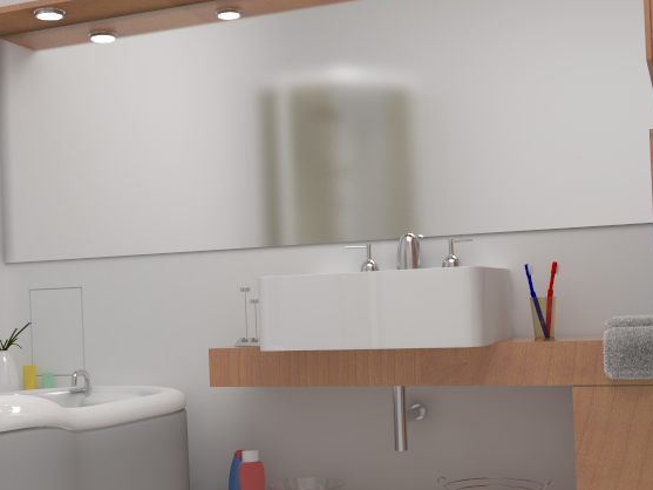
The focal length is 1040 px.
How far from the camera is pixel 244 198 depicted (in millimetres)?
3645

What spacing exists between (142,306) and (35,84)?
3.16 feet

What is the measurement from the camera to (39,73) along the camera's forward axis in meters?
3.94

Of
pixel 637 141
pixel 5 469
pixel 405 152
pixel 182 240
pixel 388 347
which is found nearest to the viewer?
pixel 5 469

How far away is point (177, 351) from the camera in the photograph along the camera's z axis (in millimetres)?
3719

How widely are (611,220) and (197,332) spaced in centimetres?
145

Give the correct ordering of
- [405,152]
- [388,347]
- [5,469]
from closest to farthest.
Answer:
[5,469] < [388,347] < [405,152]

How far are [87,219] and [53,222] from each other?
15cm

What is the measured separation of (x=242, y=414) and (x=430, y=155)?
1106mm

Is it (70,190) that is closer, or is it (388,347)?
(388,347)

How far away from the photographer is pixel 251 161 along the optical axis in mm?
3643

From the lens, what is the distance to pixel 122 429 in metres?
3.01

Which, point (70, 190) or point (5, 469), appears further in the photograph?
point (70, 190)

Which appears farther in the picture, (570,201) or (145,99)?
(145,99)

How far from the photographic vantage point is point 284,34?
362cm

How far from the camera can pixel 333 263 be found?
3538mm

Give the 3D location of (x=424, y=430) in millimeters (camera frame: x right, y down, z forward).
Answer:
(321, 609, 3413)

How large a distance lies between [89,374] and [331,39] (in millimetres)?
1511

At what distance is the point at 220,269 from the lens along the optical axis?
3675mm

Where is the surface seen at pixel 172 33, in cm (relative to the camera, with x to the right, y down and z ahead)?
(-56, -76, 376)

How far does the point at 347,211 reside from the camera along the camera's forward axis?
11.6ft

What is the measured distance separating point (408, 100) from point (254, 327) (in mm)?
935

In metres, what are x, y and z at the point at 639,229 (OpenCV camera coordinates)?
(0.94, -0.05, 3.22)
